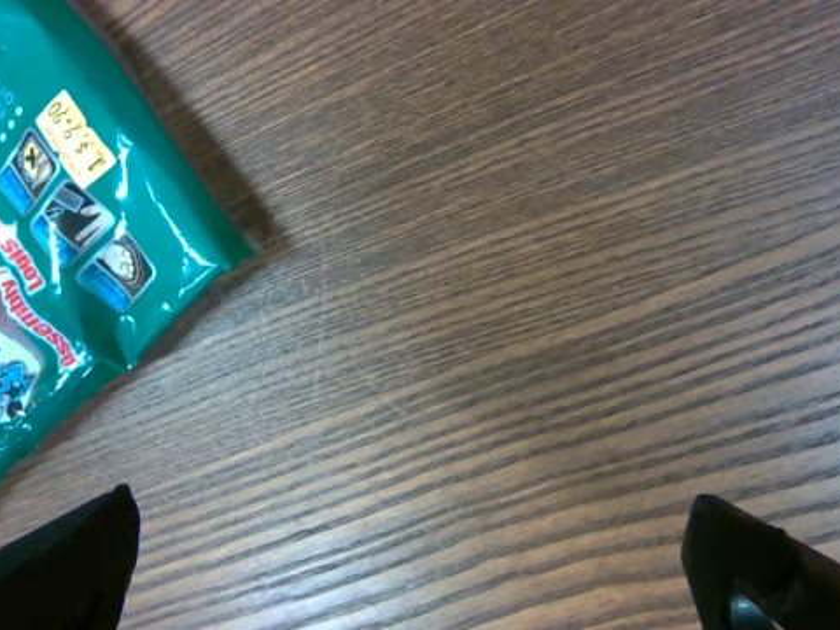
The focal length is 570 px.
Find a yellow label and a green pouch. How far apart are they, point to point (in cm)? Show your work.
Yellow label: at (88, 158), depth ≈ 14.1 cm
Green pouch: at (44, 233), depth ≈ 14.7 cm
Difference in the image plane ≈ 2.3 cm
Depth difference = 14.7 - 14.1 = 0.6 cm
Distance = √(difference in the image plane² + depth difference²) = √(2.3² + 0.6²) = 2.4 cm
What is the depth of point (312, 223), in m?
0.153
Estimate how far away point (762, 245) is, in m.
0.132
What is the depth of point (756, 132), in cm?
12.9
